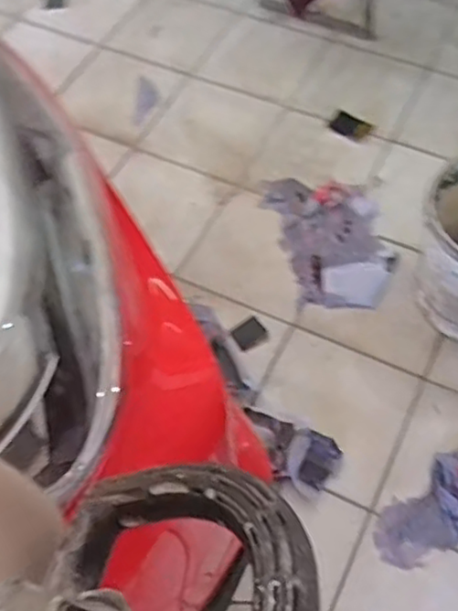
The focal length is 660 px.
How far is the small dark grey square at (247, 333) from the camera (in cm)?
144.1
